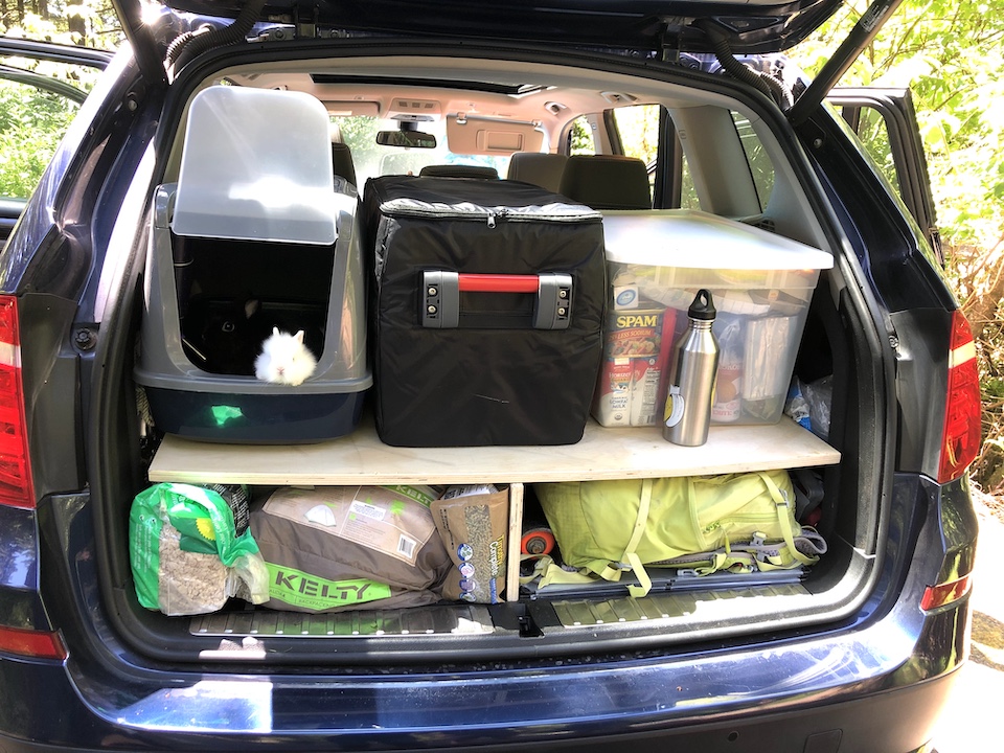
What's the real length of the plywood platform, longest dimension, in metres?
1.06 m
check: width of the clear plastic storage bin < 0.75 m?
Yes
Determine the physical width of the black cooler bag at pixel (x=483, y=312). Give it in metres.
0.35 m
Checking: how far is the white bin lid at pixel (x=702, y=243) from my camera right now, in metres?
1.69 m
